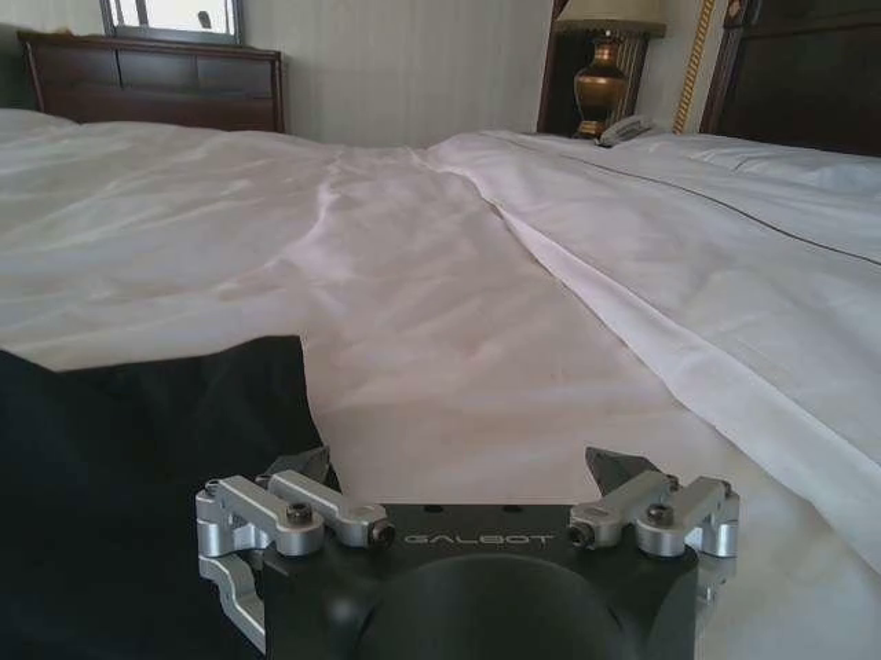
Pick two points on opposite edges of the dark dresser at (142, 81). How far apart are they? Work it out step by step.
Physical span ≈ 114.5 cm
Opposite edges: (31, 75), (282, 90)
Span in the image = √((282 − 31)² + (90 − 75)²) = 251 px
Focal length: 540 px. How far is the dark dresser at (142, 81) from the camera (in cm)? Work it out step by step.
Distance from the camera = focal length × physical span ÷ span in the image = 540 × 114.5 ÷ 251 = 246.3 cm
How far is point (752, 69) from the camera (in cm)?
163.1
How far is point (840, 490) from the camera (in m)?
0.213
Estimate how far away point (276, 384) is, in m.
0.256
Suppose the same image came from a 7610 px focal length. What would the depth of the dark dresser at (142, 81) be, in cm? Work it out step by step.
Distance from the camera = focal length × physical span ÷ span in the image = 7610 × 114.5 ÷ 251 = 3471.5 cm
